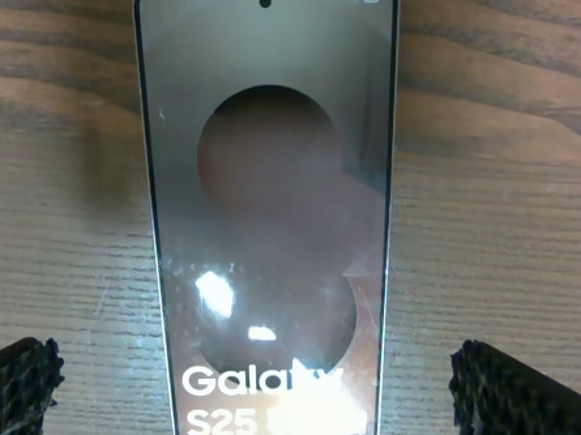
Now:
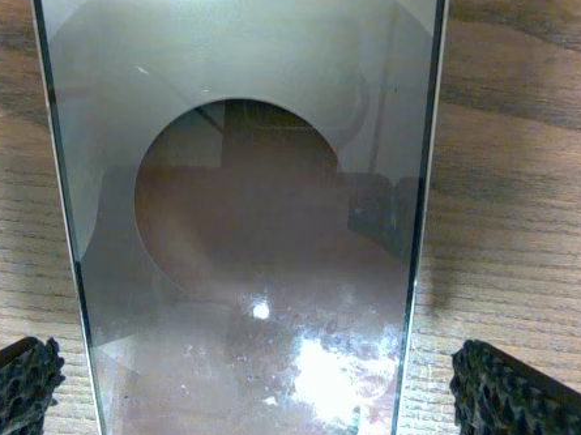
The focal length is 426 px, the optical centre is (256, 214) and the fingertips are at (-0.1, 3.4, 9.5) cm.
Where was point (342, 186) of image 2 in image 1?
[337, 143]
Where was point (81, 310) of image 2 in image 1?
[154, 241]
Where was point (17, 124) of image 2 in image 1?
[111, 110]
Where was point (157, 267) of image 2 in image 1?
[209, 206]
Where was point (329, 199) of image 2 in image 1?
[329, 152]
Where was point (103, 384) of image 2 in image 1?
[168, 298]
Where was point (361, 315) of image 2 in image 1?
[354, 233]
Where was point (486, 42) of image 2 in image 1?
[426, 47]
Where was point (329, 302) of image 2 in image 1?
[329, 228]
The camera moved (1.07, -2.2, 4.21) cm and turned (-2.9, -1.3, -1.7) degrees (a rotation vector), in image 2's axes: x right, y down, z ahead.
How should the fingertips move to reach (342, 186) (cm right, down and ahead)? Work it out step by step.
In image 1: (337, 143)
Lens distortion: small
With the camera's turn undone = (337, 143) rotated by (2.9, 1.3, 1.7) degrees = (350, 123)
Disparity in y = 123 − 186 = -63 px
Pixels from centre = 123 − 214 = -91 px
Depth = (focal length × move down − pixels from centre × move ahead) ÷ disparity = (426 × (-2.2) − (-91) × 4.21) ÷ (-63) = (-937.2 − (-383.11)) ÷ (-63) = -554.09 ÷ (-63) = 8.8 cm
Right of the camera = (x − centre x) × depth ÷ focal length = (342 − 256) × 8.8 ÷ 426 = 1.8 cm
Down from the camera = (y − centre y) × depth ÷ focal length = (186 − 214) × 8.8 ÷ 426 = -0.6 cm
Offset = (right, down, depth) − fingertips = (1.8, -0.6, 8.8) − (-0.1, 3.4, 9.5) = (1.9, -4.0, -0.7) cm
Would closing now pinch that exact spot? no
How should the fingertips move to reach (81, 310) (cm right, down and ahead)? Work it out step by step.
In image 1: (154, 241)
Lens distortion: small
With the camera's turn undone = (154, 241) rotated by (2.9, 1.3, 1.7) degrees = (164, 216)
Disparity in y = 216 − 310 = -94 px
Pixels from centre = 216 − 214 = 2 px
Depth = (focal length × move down − pixels from centre × move ahead) ÷ disparity = (426 × (-2.2) − 2 × 4.21) ÷ (-94) = (-937.2 − 8.42) ÷ (-94) = -945.62 ÷ (-94) = 10.1 cm
Right of the camera = (x − centre x) × depth ÷ focal length = (81 − 256) × 10.1 ÷ 426 = -4.1 cm
Down from the camera = (y − centre y) × depth ÷ focal length = (310 − 214) × 10.1 ÷ 426 = 2.3 cm
Offset = (right, down, depth) − fingertips = (-4.1, 2.3, 10.1) − (-0.1, 3.4, 9.5) = (-4.0, -1.1, 0.6) cm
Would closing now pinch that exact spot? maybe
